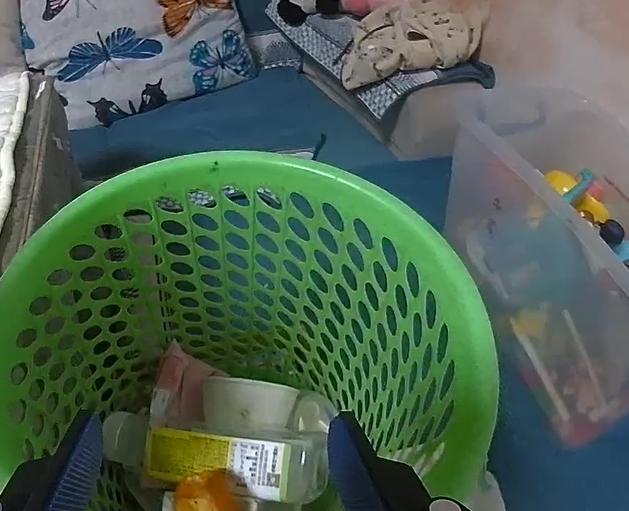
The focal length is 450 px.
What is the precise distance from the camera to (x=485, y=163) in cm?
51.9

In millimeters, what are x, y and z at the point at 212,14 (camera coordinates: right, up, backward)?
(-234, 644, -1056)

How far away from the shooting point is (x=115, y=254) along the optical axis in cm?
28.5

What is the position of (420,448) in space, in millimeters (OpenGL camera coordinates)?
(61, -100, -223)

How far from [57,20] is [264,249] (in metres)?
0.996

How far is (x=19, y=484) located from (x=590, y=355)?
514mm

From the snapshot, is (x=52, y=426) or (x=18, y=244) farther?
(x=18, y=244)

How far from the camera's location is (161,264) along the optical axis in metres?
0.321

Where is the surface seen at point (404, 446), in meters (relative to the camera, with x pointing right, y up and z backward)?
(0.058, -0.111, -0.251)

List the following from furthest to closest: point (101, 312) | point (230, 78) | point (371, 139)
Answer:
point (230, 78) → point (371, 139) → point (101, 312)

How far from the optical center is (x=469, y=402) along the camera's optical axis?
20.1 centimetres

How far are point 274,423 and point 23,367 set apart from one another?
187mm

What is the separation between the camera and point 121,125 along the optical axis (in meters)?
1.002

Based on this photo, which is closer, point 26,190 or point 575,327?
point 26,190

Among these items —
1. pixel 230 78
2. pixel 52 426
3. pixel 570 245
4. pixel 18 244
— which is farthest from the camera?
pixel 230 78

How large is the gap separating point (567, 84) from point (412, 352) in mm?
672

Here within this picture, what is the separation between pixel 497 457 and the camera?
45.9 centimetres

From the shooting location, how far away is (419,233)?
0.267m

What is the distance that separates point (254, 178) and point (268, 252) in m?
0.063

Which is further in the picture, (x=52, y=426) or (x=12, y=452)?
(x=52, y=426)

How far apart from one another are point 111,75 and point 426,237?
1014 millimetres

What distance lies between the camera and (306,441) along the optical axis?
260 mm

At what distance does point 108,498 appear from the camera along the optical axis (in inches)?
9.74
